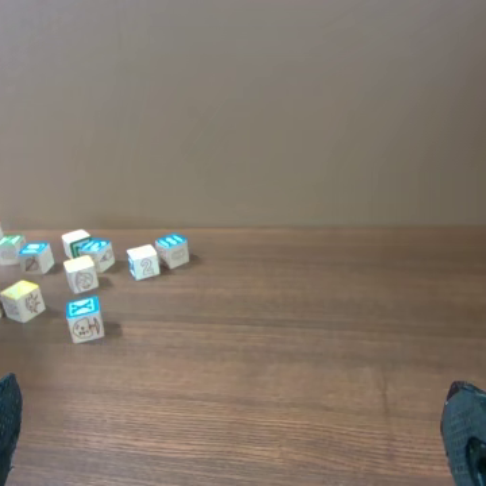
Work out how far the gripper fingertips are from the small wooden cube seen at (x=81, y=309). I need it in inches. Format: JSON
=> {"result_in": 13.9}
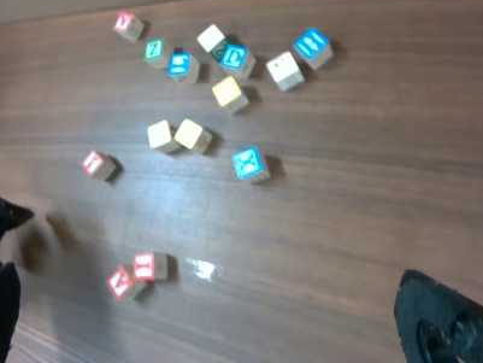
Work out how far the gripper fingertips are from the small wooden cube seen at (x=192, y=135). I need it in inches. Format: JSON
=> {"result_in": 15.5}
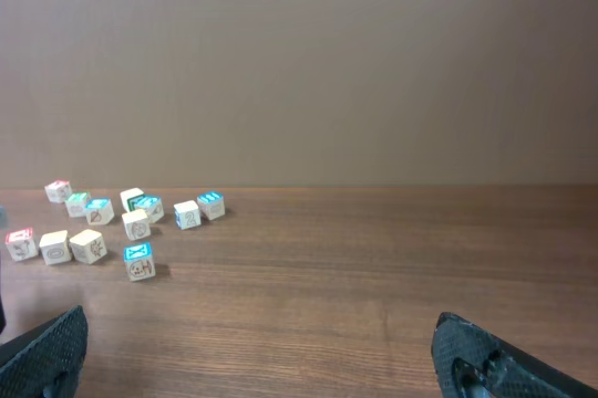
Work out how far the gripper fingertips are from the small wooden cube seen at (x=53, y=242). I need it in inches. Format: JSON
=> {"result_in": 17.3}
